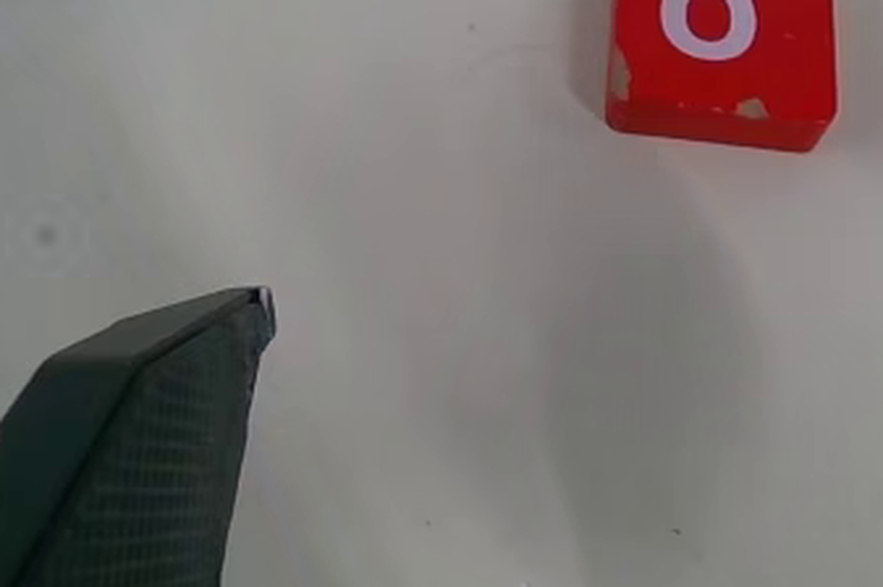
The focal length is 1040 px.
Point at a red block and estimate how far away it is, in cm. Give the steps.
Position in the image: (724, 51)
Edge pixels: (614, 25), (833, 46)
Apparent size = sqrt((833 - 614)**2 + (46 - 25)**2) = 220 px
Physical size ~ 3.2 cm
Depth = focal length * physical size / apparent size = 1040 * 3.2 / 220 = 15.1 cm
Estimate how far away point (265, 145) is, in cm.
15.1
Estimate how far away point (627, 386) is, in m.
0.145
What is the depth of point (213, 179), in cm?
14.8
